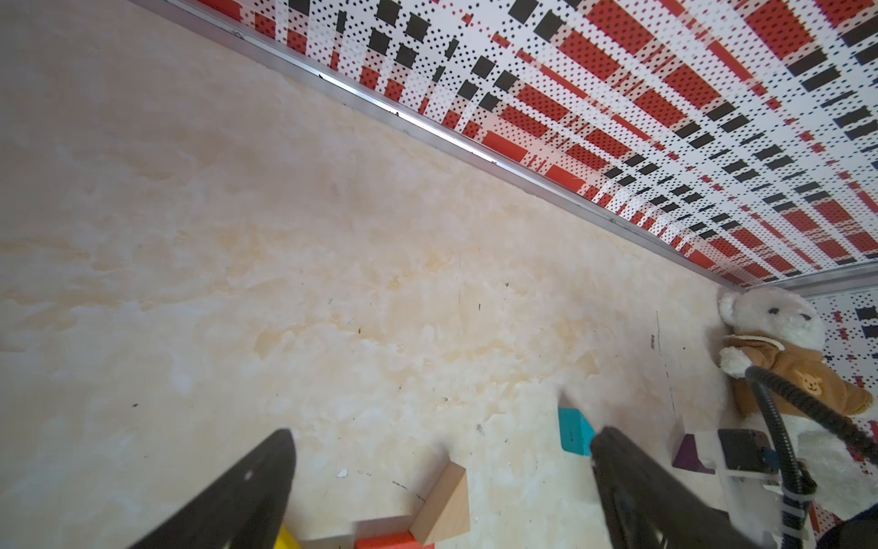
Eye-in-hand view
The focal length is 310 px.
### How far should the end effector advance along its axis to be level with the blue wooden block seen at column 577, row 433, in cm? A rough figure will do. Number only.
15

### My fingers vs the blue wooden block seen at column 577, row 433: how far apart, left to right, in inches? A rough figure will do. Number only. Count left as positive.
-5

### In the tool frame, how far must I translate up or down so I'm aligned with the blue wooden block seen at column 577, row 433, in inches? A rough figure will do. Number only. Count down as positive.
8

